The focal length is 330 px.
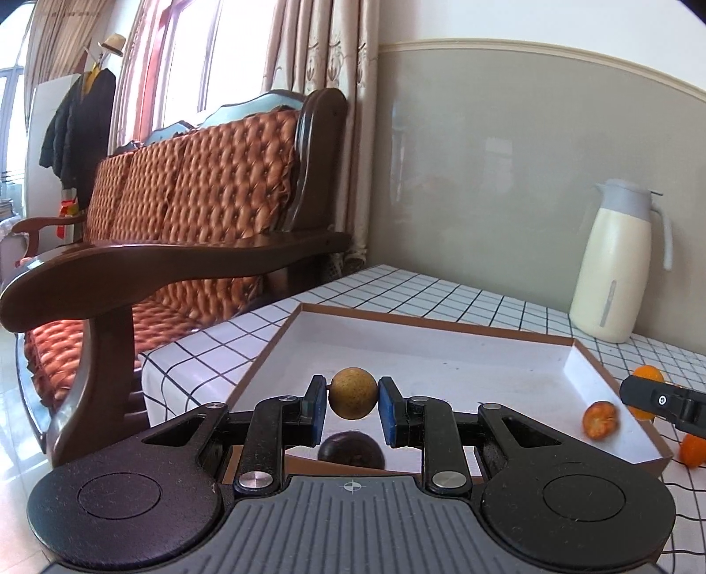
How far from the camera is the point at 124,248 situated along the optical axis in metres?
0.305

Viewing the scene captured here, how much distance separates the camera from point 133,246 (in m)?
0.313

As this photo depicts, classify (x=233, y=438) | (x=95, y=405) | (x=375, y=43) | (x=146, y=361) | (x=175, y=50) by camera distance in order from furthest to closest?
1. (x=175, y=50)
2. (x=375, y=43)
3. (x=95, y=405)
4. (x=146, y=361)
5. (x=233, y=438)

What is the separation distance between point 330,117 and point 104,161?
1.464 metres

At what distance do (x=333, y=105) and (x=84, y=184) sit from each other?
181.0 cm

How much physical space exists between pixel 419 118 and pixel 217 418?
749 mm

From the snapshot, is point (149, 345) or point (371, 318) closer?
point (371, 318)

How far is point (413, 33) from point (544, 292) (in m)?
0.690

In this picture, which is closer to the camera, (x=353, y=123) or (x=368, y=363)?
(x=368, y=363)

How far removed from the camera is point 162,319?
743mm

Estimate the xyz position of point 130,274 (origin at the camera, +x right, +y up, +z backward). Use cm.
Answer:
(-25.8, 3.6, -31.9)

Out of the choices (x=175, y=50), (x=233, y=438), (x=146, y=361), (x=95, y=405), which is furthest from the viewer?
(x=175, y=50)

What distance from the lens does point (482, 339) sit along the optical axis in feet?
1.128

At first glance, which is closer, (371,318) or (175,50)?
(371,318)

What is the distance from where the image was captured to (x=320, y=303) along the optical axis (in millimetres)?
498

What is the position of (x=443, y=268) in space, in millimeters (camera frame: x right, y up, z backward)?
(201, 83, -713)

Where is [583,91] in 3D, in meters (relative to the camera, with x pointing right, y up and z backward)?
(0.470, 0.436, -0.438)

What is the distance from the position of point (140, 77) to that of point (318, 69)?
4.635ft

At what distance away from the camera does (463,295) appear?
59.4cm

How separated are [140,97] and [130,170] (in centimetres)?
66.1

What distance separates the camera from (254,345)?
14.08 inches

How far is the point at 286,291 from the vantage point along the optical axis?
642mm

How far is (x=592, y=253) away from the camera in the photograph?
44.2 centimetres
